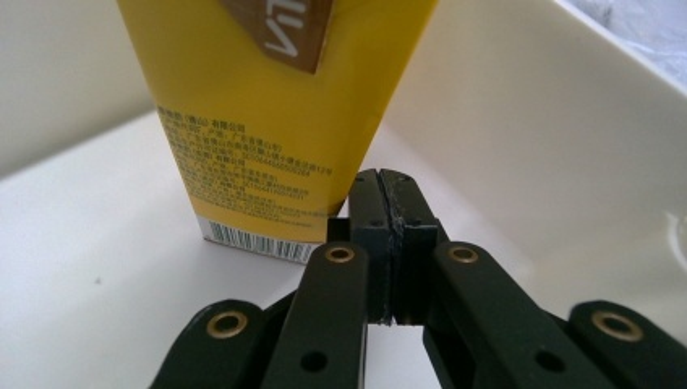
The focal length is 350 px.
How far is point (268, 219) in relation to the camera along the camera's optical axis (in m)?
0.10

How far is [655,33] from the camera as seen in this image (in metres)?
0.22

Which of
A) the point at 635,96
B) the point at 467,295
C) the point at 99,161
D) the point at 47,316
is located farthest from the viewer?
the point at 99,161

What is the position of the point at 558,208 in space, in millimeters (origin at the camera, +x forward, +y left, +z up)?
(121, -74, -5)

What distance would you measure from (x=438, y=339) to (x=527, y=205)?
78mm

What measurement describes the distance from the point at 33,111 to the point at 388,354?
0.481 feet

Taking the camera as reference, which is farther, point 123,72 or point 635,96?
point 123,72

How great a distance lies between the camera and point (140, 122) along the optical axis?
145 millimetres

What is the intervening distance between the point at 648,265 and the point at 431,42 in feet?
0.32

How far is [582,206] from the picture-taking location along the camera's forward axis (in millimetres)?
114

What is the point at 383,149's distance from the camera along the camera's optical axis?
0.528 feet

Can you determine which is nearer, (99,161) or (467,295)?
(467,295)

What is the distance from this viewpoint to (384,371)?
4.77 inches

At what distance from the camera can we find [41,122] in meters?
0.12

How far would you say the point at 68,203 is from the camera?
0.412ft

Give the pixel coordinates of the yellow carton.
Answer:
(268,104)

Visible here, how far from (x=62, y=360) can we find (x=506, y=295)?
0.416 feet

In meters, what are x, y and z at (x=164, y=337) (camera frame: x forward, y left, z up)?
(0.113, 0.058, -0.046)
